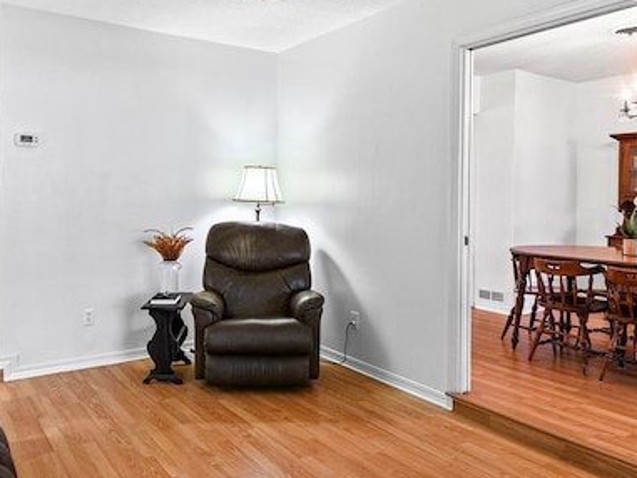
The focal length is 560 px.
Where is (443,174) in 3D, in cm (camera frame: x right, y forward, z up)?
(76, 347, 40)

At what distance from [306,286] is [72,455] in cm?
192

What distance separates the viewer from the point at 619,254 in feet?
15.4

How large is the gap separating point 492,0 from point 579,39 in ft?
6.89

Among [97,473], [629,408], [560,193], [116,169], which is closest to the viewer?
[97,473]

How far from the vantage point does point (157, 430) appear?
10.0 ft

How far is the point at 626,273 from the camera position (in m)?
3.75

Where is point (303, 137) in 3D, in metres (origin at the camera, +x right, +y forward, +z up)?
(-0.14, 4.70, 0.86)

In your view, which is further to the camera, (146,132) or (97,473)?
(146,132)

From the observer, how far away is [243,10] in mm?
3751

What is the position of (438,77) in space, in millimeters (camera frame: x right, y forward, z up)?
(738, 3458, 1003)

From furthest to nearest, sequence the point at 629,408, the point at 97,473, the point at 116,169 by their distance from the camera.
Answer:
the point at 116,169 > the point at 629,408 > the point at 97,473

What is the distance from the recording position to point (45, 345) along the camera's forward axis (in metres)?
3.90

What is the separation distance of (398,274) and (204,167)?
1.84 m

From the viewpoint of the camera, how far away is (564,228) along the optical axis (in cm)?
669

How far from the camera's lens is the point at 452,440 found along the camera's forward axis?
309 centimetres

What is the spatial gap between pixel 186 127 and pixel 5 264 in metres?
1.69

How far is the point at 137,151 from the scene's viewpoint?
13.8ft

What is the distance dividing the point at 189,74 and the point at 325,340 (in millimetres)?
2444

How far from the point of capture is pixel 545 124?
251 inches

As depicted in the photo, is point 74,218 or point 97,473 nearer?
point 97,473

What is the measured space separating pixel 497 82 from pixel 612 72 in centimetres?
116
